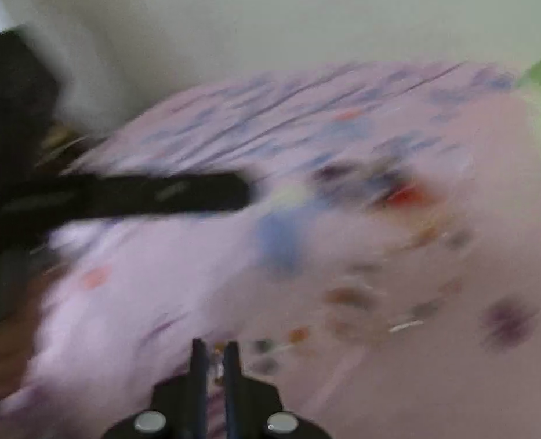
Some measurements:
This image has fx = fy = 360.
Relative to the camera, pixel (306, 253) sits at a depth of 21.3 cm.
The depth of pixel (482, 319) is 14.0 cm.
The picture puts pixel (352, 272) at a depth of 18.9 cm.
The direct distance between pixel (105, 255) and pixel (482, 319) works out to 29.1 cm.
Pixel (381, 185) appears at a camera distance of 23.8 cm.
